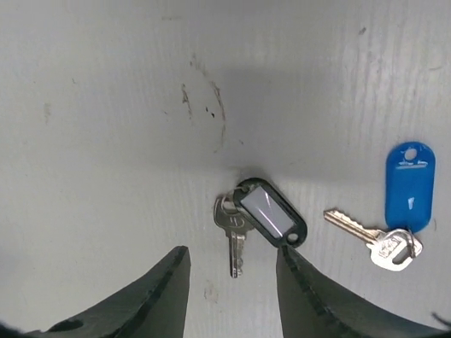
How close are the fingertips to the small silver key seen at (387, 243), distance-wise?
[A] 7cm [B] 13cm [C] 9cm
[C]
